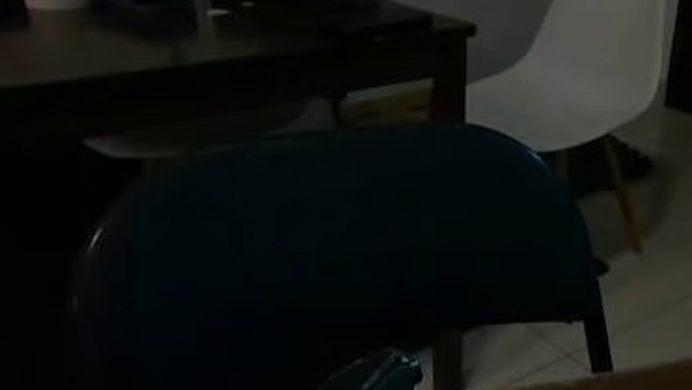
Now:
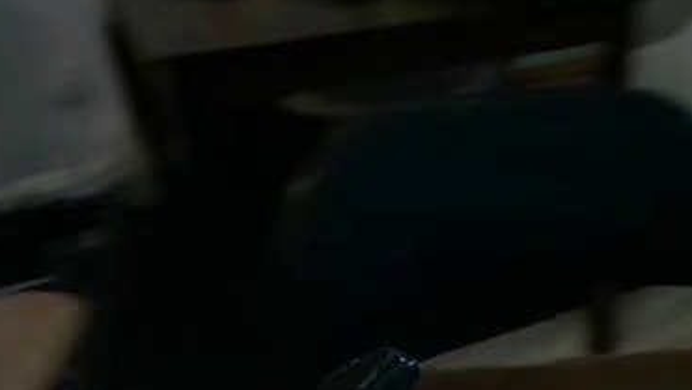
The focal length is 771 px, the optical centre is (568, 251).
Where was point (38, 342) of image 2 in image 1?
out of view
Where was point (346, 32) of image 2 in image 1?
[152, 70]
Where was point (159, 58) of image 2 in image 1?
out of view
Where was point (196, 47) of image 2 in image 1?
out of view
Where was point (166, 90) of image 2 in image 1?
out of view
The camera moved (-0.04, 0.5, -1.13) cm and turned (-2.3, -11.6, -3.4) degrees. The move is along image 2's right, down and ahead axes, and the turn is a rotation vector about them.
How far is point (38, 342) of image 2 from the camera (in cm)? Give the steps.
Same point in image 1: out of view, so can't triangulate
Depth by eye ≈ 38.0 cm
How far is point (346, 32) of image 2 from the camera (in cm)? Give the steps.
Same point in image 1: (152, 70)
Lens distortion: small
With the camera's turn undone = (152, 70) rotated by (2.3, 11.6, 3.4) degrees = (344, 35)
Disparity in y = 35 - 32 = 3 px, too small to triangulate
Depth by eye ≈ 91.3 cm
